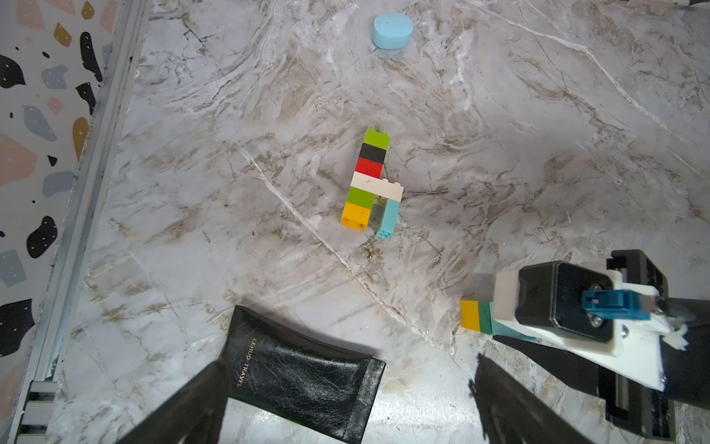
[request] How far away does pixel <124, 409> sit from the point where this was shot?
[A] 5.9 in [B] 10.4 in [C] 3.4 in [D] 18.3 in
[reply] B
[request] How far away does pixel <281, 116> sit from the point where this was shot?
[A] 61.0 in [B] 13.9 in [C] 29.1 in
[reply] B
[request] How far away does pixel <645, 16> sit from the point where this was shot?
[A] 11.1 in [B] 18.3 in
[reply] B
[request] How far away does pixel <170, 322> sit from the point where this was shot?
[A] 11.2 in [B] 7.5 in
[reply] A
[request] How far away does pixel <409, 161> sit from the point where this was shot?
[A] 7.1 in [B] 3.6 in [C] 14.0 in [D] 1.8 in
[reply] C
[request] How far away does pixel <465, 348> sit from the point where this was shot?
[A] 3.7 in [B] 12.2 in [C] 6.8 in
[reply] B
